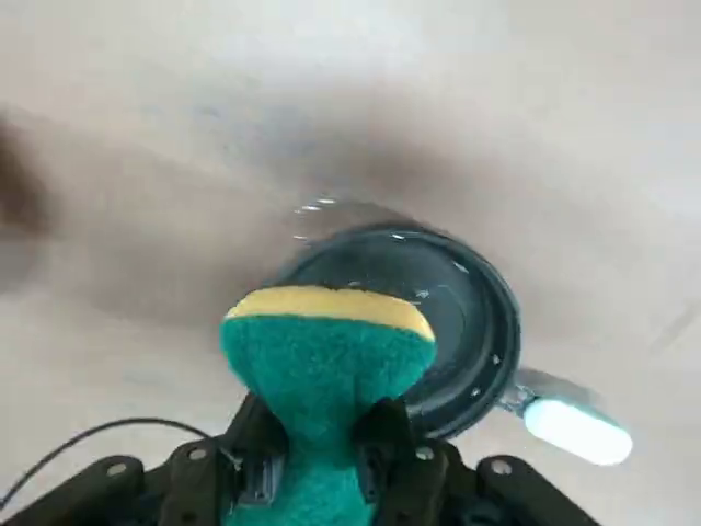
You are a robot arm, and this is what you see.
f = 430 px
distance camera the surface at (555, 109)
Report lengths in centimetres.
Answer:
Approximately 22.1 centimetres
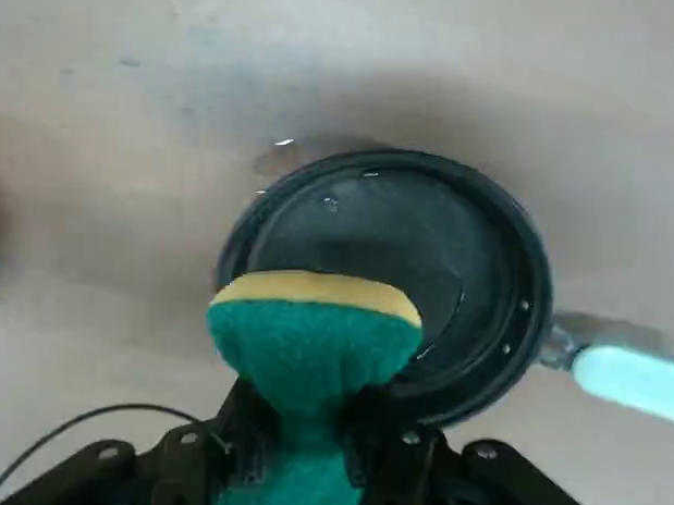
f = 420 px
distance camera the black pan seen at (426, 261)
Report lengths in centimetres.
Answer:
Approximately 22.0 centimetres
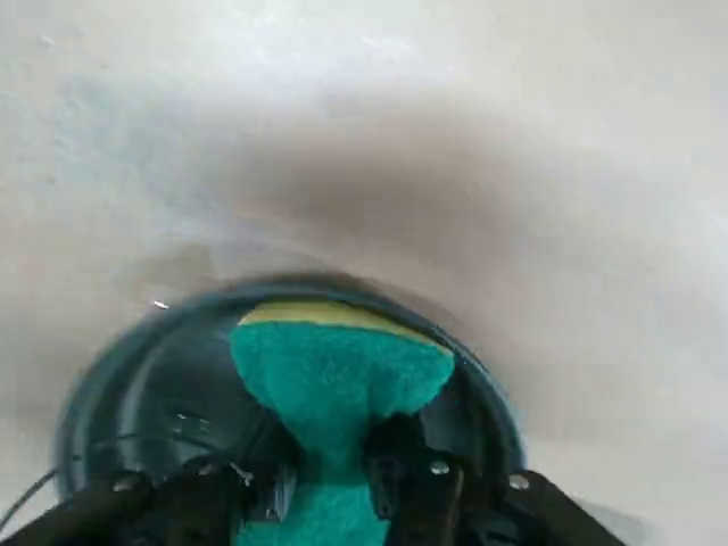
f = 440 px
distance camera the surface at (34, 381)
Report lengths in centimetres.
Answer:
Approximately 17.0 centimetres
